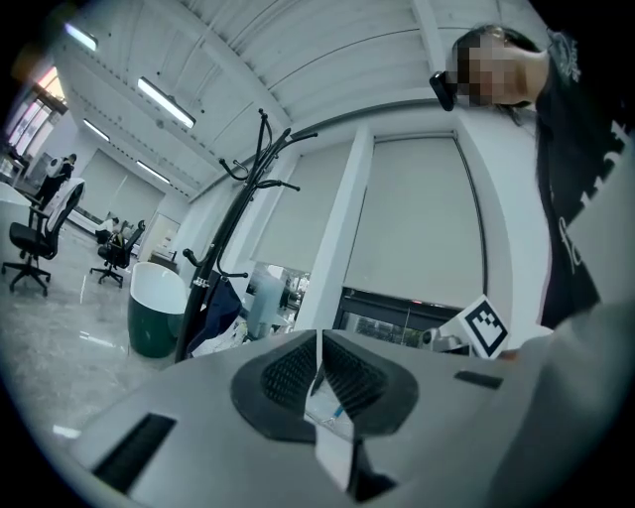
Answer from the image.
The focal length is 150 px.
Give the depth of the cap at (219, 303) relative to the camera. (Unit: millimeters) 408mm
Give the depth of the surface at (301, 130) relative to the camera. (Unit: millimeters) 1577mm
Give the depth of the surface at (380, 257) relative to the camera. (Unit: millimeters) 844mm
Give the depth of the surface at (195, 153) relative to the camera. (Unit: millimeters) 2107mm
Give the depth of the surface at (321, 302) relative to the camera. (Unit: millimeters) 699mm
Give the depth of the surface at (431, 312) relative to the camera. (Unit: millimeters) 650mm
